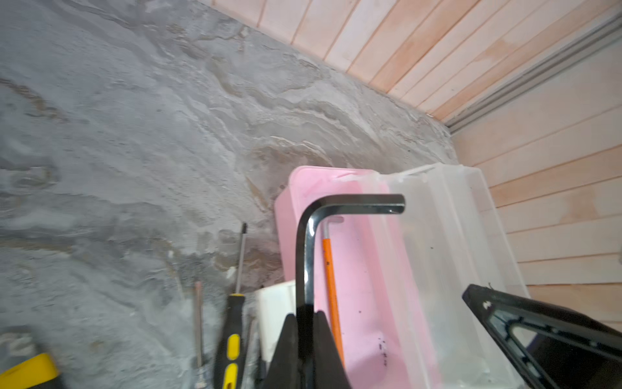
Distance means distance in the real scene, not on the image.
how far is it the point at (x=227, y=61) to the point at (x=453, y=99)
61.5 cm
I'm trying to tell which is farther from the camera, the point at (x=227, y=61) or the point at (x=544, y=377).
the point at (x=227, y=61)
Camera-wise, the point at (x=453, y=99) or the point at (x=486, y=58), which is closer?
the point at (x=486, y=58)
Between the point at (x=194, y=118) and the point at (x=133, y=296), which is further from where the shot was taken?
the point at (x=194, y=118)
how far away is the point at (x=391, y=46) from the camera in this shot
46.5 cm
